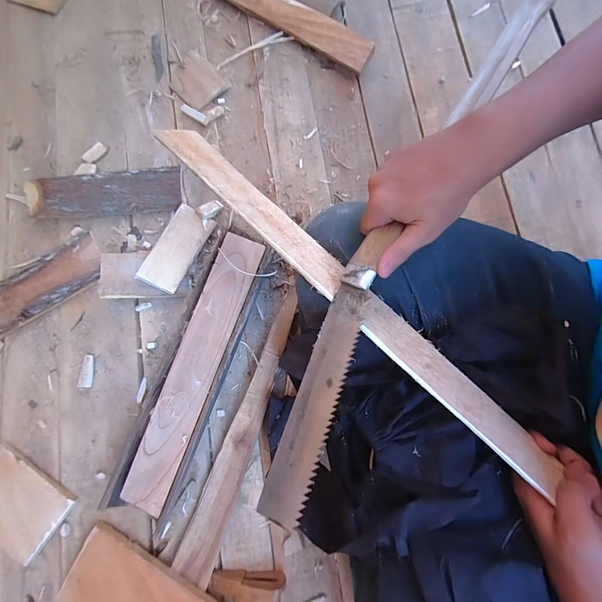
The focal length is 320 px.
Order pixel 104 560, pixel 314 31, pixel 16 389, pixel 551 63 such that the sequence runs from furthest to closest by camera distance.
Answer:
pixel 314 31 > pixel 16 389 > pixel 104 560 > pixel 551 63

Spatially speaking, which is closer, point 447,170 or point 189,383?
point 447,170

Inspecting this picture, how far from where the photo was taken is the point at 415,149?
265mm

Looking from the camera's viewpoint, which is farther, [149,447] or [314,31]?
[314,31]

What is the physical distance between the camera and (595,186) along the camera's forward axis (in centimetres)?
53.9

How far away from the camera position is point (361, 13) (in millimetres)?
599

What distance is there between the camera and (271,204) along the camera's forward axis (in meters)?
0.337

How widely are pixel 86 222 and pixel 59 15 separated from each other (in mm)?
458

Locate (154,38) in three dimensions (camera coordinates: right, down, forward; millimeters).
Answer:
(-279, -500, 603)

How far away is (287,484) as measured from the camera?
0.726ft

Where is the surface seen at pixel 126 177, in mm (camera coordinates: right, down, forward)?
(-293, -207, 531)

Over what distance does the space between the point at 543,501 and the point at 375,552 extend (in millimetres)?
149

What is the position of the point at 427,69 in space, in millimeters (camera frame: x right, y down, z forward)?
(232, -425, 581)

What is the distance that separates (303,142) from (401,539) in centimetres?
56.9

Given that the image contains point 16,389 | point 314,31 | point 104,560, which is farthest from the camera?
point 314,31

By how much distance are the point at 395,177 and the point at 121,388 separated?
481 millimetres

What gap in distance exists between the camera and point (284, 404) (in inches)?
17.35

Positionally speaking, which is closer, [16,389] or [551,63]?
[551,63]

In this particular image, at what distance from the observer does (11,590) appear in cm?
43.5

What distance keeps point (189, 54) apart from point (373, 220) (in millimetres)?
566

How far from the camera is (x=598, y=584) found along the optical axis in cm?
21.8

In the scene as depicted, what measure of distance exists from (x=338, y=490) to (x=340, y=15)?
2.593 feet

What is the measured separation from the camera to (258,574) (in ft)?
1.409
